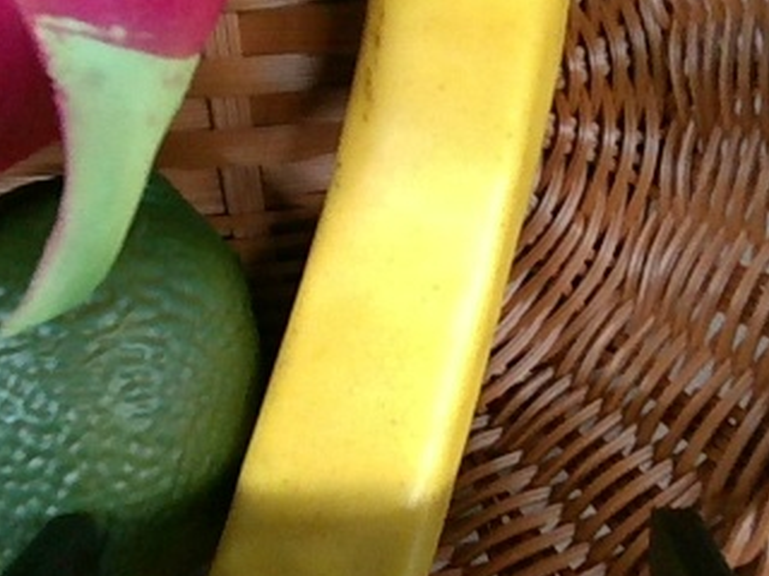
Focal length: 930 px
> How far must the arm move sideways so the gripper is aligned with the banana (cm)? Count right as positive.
-0.7
